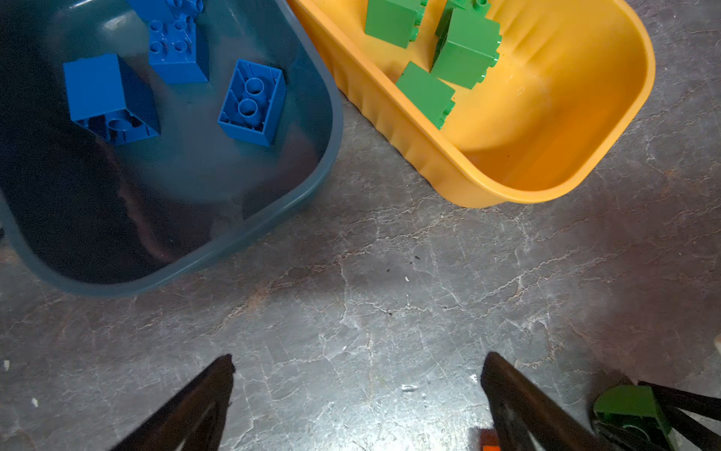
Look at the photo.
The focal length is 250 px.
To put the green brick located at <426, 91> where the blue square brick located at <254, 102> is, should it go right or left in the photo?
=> Left
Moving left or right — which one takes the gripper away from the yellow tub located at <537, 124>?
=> Left
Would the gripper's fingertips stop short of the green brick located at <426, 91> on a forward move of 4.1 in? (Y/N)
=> Y
